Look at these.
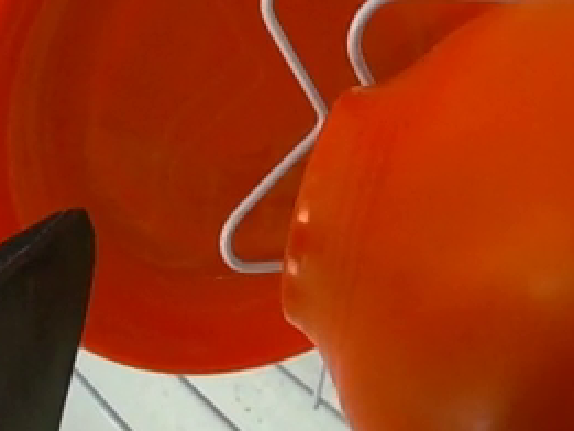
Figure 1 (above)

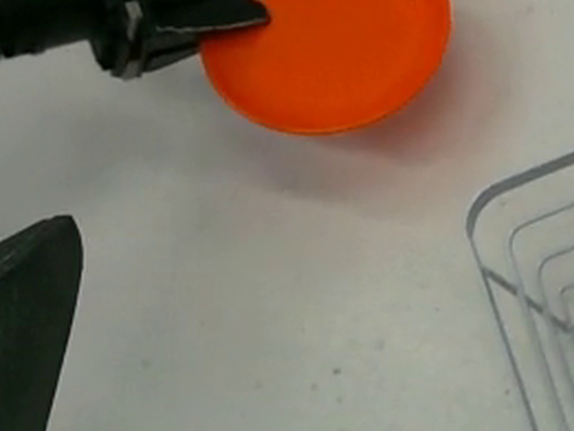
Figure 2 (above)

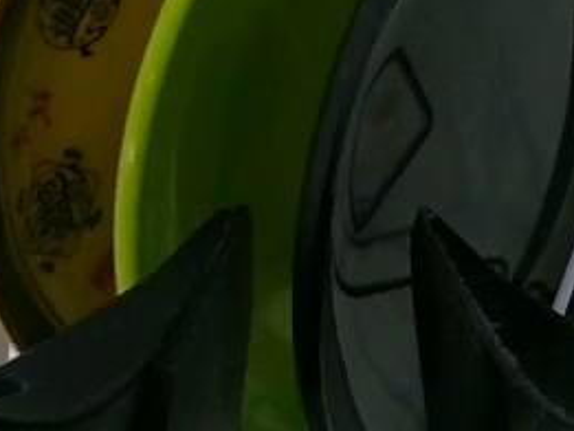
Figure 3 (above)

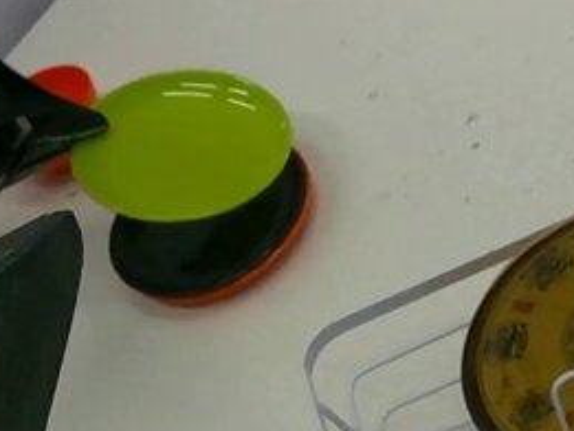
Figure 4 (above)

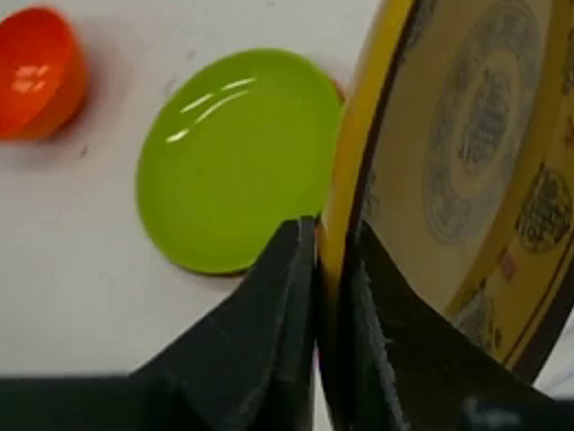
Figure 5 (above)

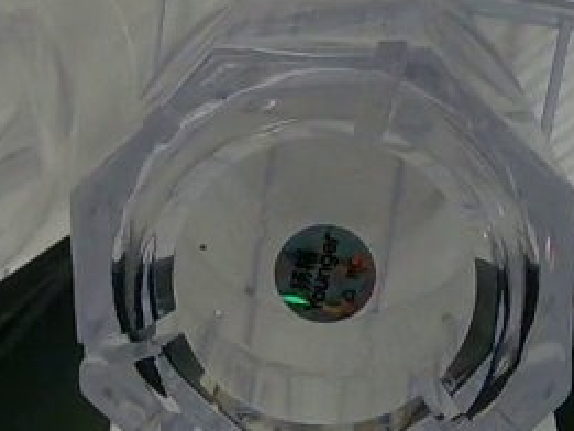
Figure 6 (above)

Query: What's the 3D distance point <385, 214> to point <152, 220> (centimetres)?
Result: 3.0 centimetres
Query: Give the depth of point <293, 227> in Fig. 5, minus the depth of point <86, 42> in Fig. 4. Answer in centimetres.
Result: -75.9 centimetres
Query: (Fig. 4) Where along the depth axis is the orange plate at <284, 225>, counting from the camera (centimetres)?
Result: 58.2 centimetres
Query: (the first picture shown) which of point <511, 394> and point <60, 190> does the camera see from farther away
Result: point <60, 190>
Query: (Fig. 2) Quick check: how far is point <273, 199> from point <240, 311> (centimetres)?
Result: 7.6 centimetres
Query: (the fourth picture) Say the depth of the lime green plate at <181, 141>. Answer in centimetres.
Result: 61.6 centimetres
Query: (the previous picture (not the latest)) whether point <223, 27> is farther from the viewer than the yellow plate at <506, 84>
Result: yes
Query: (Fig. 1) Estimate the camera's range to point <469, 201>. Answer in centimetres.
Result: 11.4 centimetres
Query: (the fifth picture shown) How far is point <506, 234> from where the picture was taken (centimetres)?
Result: 21.1 centimetres
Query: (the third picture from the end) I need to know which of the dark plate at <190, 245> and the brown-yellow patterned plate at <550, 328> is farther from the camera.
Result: the dark plate
